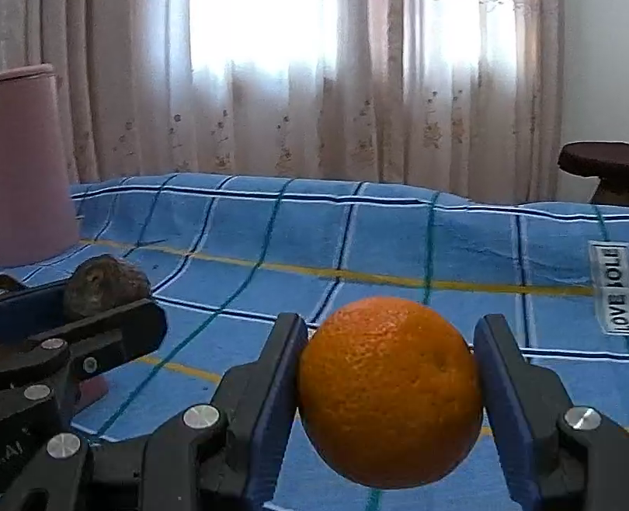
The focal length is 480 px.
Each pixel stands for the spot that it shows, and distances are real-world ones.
[request] distance between the spot at x=58, y=402 and the spot at x=457, y=136?
[reply] Approx. 6.2 ft
[request] Please identify which of the spot at x=335, y=78 and the spot at x=457, y=136 is nearest the camera.
[reply] The spot at x=335, y=78
[request] depth of the spot at x=205, y=337
[reply] Approx. 1.1 ft
[request] Could you estimate how far the spot at x=8, y=140 is from the camera?
[reply] Approx. 1.4 ft
